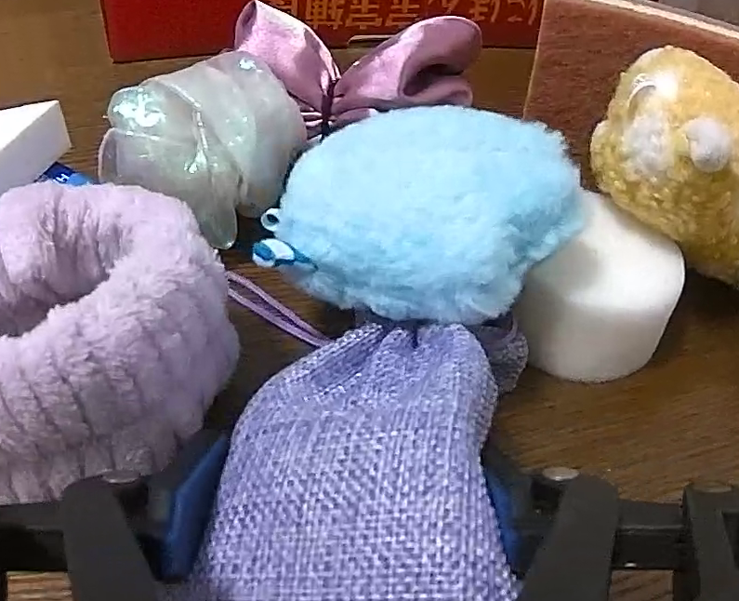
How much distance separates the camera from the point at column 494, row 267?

15.9cm

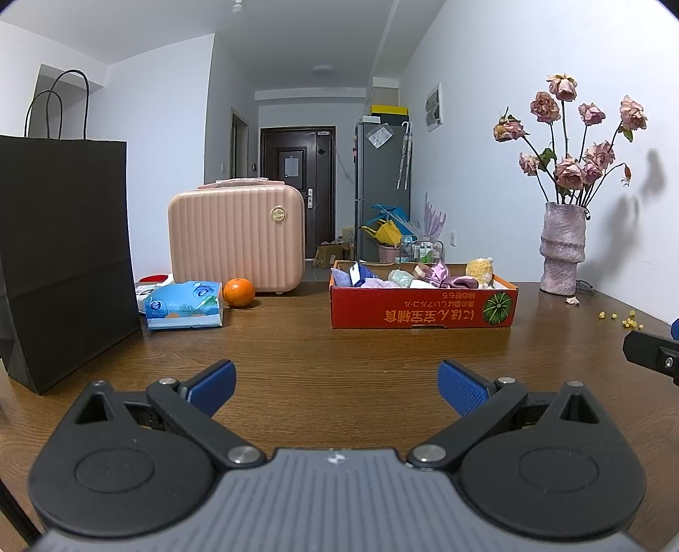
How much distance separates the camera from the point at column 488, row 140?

144.9cm

